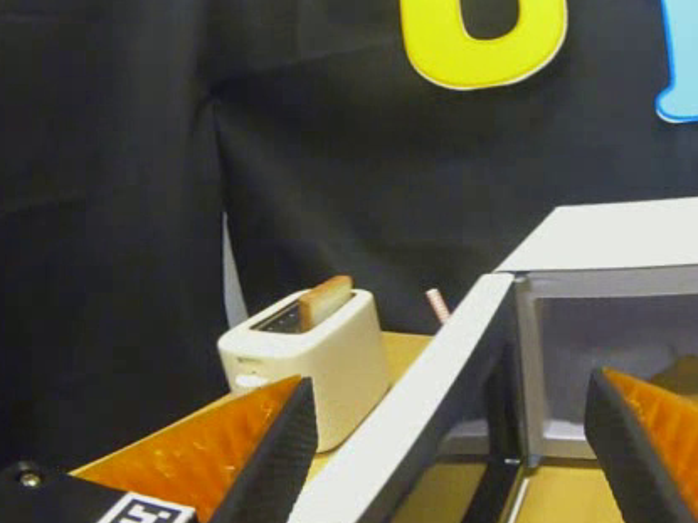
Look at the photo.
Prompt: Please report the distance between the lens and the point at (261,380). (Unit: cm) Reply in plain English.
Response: I'd estimate 57.4 cm.

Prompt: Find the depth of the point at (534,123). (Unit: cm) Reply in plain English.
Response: About 74.3 cm.

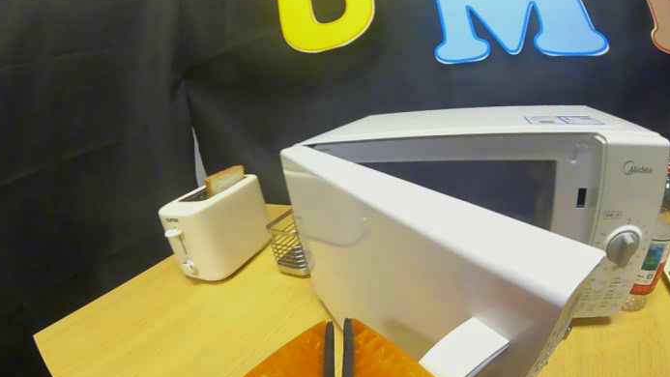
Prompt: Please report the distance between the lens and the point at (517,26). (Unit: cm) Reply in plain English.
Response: I'd estimate 45.6 cm.

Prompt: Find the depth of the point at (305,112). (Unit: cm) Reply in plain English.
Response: About 80.0 cm.

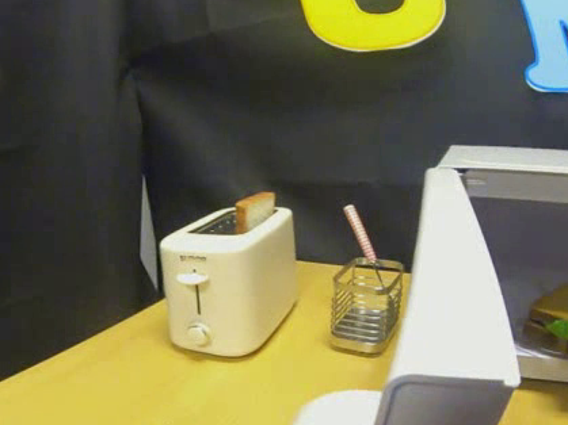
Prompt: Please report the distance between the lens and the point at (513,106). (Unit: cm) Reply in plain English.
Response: I'd estimate 66.3 cm.

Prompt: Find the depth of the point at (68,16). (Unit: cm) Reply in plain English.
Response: About 84.1 cm.

